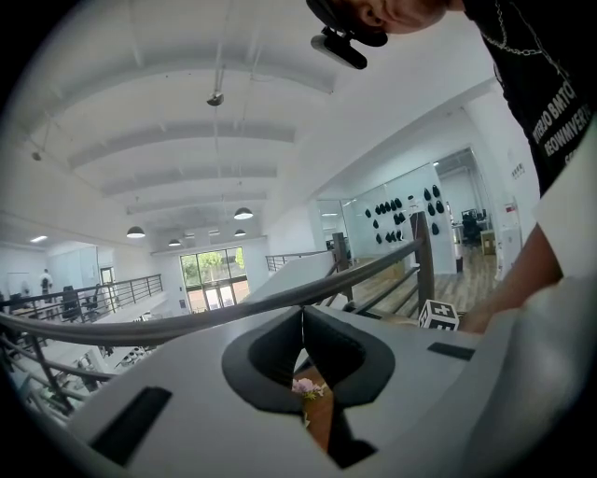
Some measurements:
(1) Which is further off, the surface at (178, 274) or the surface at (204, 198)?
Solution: The surface at (178, 274).
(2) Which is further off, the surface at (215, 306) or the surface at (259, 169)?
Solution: The surface at (215, 306).
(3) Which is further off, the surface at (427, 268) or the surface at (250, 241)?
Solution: The surface at (250, 241).
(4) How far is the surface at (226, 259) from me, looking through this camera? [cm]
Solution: 673 cm.
